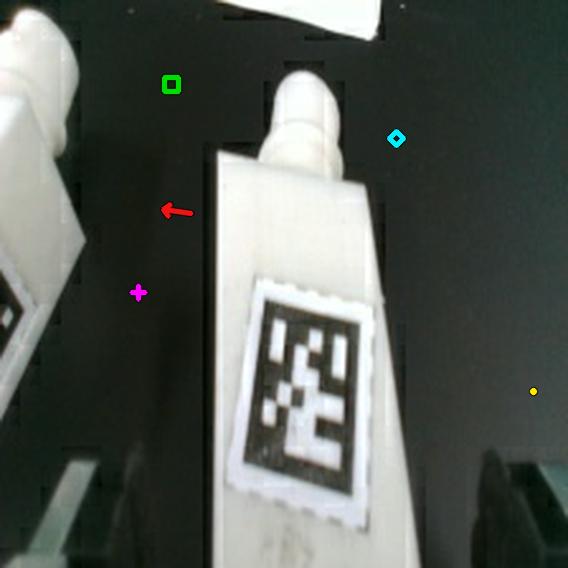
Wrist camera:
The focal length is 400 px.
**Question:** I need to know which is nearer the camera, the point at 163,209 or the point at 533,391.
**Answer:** point at 533,391

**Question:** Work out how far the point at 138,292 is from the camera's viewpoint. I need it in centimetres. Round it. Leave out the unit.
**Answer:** 12

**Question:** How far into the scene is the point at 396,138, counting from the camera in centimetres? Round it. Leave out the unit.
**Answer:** 14

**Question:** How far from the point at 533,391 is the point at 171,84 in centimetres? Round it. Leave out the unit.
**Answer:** 13

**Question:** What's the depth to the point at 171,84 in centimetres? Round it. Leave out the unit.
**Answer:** 15

